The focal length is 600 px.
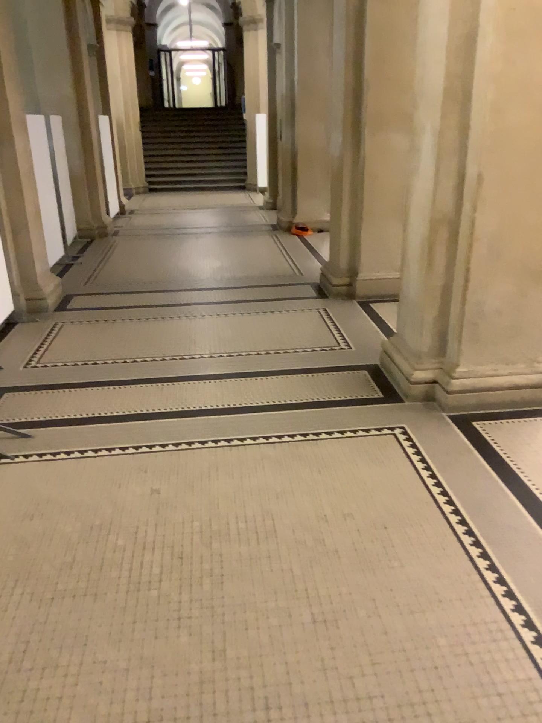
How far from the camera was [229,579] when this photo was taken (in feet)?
8.48

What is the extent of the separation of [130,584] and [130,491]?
714 millimetres

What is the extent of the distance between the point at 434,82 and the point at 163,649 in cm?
344

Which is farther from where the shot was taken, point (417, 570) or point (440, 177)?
point (440, 177)

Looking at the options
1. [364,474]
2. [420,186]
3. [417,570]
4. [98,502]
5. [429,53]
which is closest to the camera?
[417,570]

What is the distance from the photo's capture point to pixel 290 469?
340cm

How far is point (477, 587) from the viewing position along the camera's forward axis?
2.51 meters

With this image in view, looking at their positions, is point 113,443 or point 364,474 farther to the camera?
point 113,443

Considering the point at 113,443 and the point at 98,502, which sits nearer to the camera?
the point at 98,502

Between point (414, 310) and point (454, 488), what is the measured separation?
1.44 m

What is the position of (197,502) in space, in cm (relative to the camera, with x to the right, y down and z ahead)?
(-38, 78, 311)

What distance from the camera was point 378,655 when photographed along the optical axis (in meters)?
2.20

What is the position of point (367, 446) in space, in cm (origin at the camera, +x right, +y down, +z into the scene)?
(59, 56, 363)

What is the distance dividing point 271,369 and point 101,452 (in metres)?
1.55

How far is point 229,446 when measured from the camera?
12.0ft

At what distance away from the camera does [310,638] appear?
228 cm

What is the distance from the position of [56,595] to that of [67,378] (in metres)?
2.27

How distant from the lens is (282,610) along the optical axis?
2.42 m

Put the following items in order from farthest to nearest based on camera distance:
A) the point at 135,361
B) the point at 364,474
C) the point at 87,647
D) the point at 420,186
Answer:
1. the point at 135,361
2. the point at 420,186
3. the point at 364,474
4. the point at 87,647

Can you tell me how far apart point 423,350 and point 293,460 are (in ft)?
4.27

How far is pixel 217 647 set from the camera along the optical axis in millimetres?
2248

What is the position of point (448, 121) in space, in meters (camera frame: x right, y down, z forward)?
(1.10, -1.42, 3.66)

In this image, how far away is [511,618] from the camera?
2.34 metres
